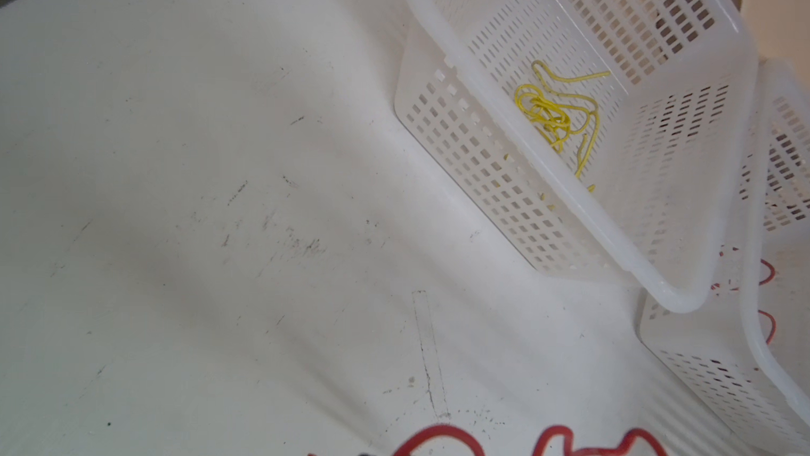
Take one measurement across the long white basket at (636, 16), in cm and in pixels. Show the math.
Real size ~ 28.4 cm
Opposite edges: (398, 115), (743, 136)
Size in pixels = sqrt((743 - 398)**2 + (136 - 115)**2) = 346 px
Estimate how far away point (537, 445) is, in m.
0.278
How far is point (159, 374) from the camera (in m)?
0.189
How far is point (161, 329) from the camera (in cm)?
19.3
